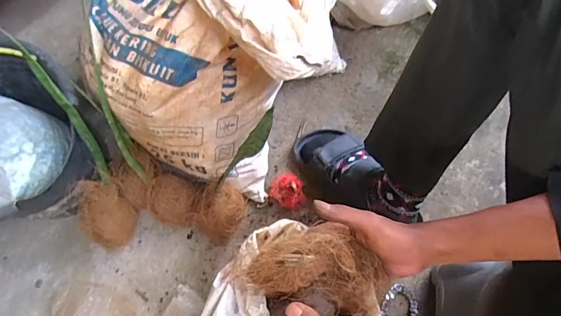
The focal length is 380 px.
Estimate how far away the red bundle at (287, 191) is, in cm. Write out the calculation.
Opposite edges: (289, 172), (289, 209)
Physical size ≈ 6.9 cm
Size in pixels = 209 - 172 = 37 px
Depth = focal length * physical size / size in pixels = 380 * 6.9 / 37 = 70.9 cm
